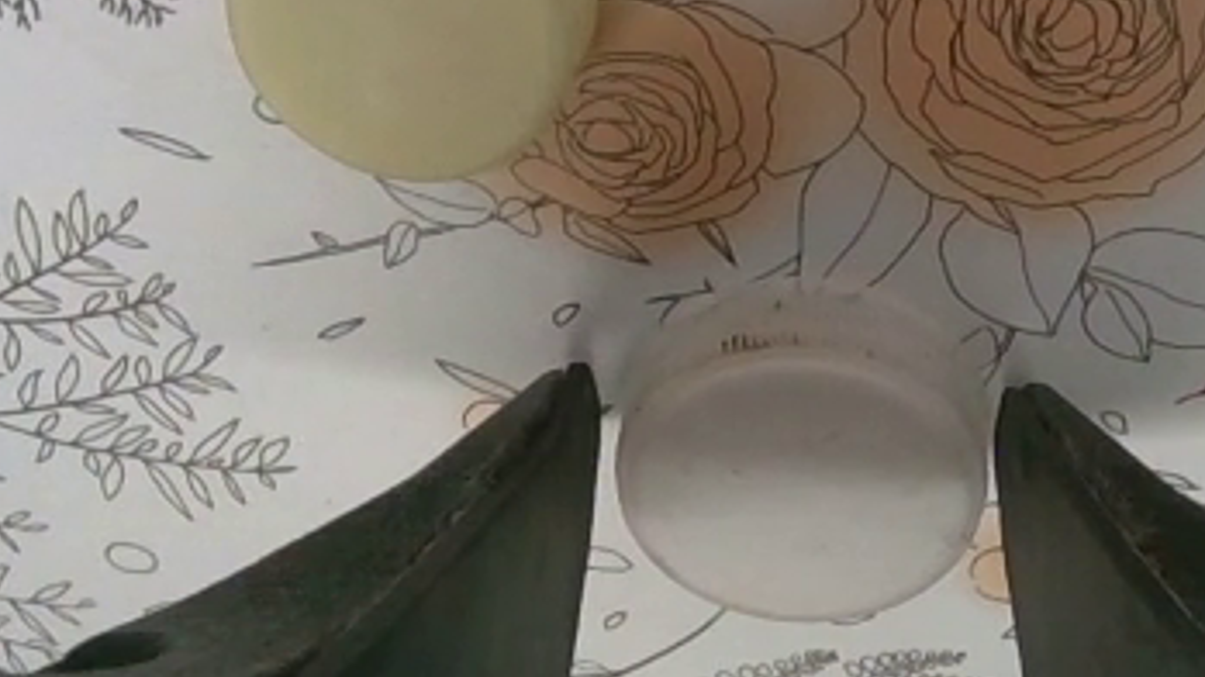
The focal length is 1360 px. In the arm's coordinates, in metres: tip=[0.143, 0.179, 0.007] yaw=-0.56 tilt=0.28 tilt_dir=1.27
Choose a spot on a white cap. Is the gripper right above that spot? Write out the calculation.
White cap: at (806, 450)
Going straight down, the gripper lands at: (791, 404)
Gap right in the picture ≈ 0.003 m
Gap up in the picture ≈ 0.005 m, ignoring height (the point only appears below the landing spot because of the viewpoint)
Picture right, in the arm's axes = (cos(yaw), sin(yaw)) = (cos(-0.56), sin(-0.56)) = (0.847, -0.531)
Picture up, in the arm's axes = (-sin(yaw), cos(yaw)) = (0.531, 0.847)
Move = gap right · picture right + gap up · picture up = 0.003 · (0.847, -0.531) + 0.005 · (0.531, 0.847) = (0.005, 0.003) m
Goal = tip + move = (0.143, 0.179) + (0.005, 0.003) = (0.148, 0.182) m
Distance to move = √(0.005² + 0.003²) = 0.006 m
Lined up (within 0.02 m)? 0.006 < 0.02, so yes
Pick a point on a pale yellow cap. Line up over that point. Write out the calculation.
Pale yellow cap: at (412, 5)
Going straight down, the gripper lands at: (791, 404)
Gap right in the picture ≈ -0.030 m
Gap up in the picture ≈ 0.052 m
Picture right, in the arm's axes = (cos(yaw), sin(yaw)) = (cos(-0.56), sin(-0.56)) = (0.847, -0.531)
Picture up, in the arm's axes = (-sin(yaw), cos(yaw)) = (0.531, 0.847)
Move = gap right · picture right + gap up · picture up = -0.030 · (0.847, -0.531) + 0.052 · (0.531, 0.847) = (0.002, 0.060) m
Goal = tip + move = (0.143, 0.179) + (0.002, 0.060) = (0.145, 0.239) m
Distance to move = √(0.002² + 0.060²) = 0.060 m
Lined up already (within 0.02 m)? 0.060 ≥ 0.02, so no
